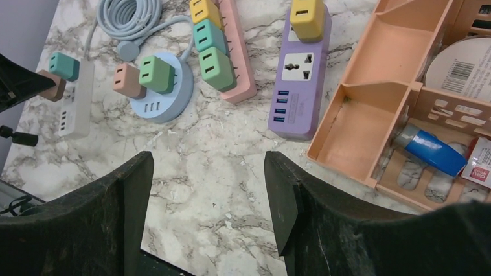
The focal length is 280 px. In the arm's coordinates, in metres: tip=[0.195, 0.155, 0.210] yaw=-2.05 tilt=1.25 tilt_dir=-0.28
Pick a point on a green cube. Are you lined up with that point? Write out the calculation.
Green cube: pixel (215, 63)
Where the gripper would land, going straight down: (304, 186)
Offset right in the image ≈ -0.069 m
Offset up in the image ≈ 0.137 m
Image right, in the arm's axes = (cos(yaw), sin(yaw)) = (cos(-2.05), sin(-2.05)) = (-0.461, -0.887)
Image up, in the arm's axes = (-sin(yaw), cos(yaw)) = (0.887, -0.461)
Move = offset right × image right + offset up × image up = -0.069 × (-0.461, -0.887) + 0.137 × (0.887, -0.461) = (0.153, -0.002) m
New position = tip + move = (0.195, 0.155) + (0.153, -0.002) = (0.348, 0.153) m
Distance to move = √(0.153² + (-0.002)²) = 0.153 m
Lined up (within 0.02 m)? 0.153 ≥ 0.02, so no
